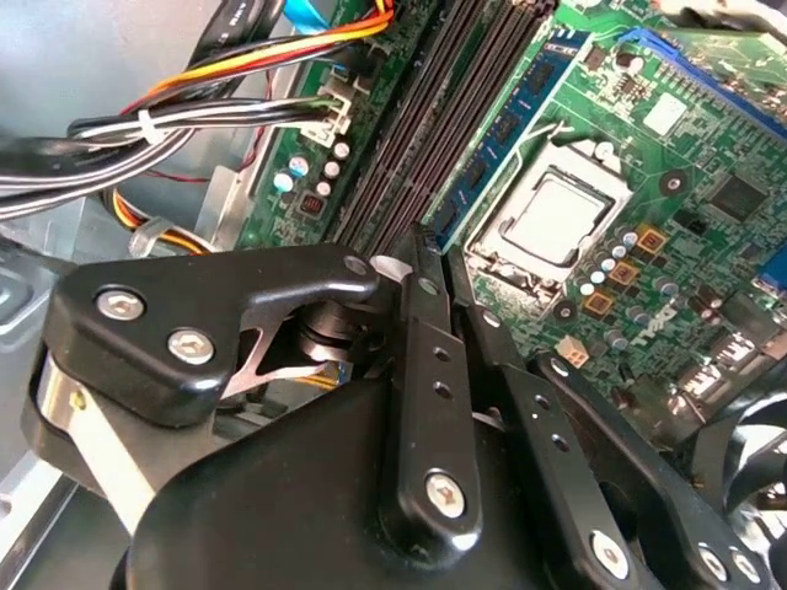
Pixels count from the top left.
width check, the square processor socket at (561, 205) vs 3cm: is it wider
(yes/no)
Yes.
